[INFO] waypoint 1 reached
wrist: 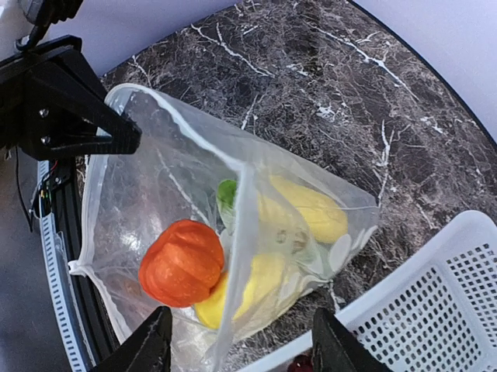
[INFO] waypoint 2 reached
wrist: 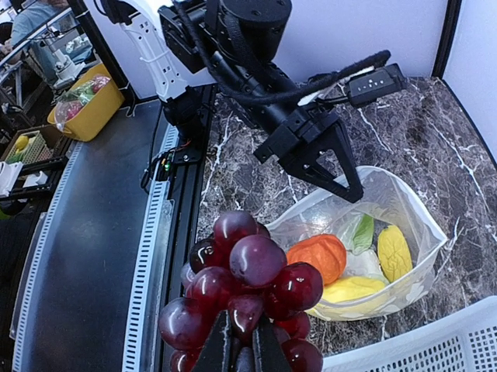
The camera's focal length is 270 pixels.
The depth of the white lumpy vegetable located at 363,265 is 34.1 cm.
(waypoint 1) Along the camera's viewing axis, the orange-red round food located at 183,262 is 19.9 cm out.
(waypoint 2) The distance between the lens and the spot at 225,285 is 9.6 cm.
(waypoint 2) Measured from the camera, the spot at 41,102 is 280.0 cm away.
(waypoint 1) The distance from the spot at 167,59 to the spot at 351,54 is 38.2 cm.
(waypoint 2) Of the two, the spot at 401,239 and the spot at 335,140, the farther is the spot at 401,239.
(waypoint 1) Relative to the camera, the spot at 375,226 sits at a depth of 32.0 cm.
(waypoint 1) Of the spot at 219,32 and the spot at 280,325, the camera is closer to the spot at 280,325.
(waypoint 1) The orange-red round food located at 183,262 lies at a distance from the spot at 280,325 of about 18.5 cm.
